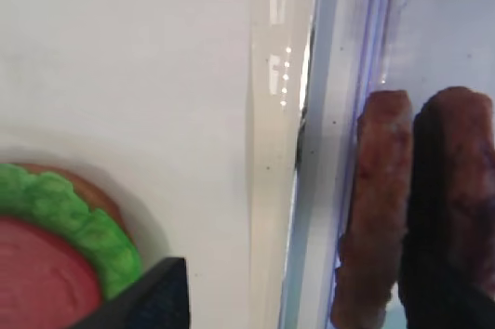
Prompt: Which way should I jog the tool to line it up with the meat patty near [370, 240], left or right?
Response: right

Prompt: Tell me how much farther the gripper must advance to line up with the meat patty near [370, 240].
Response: ~6 mm

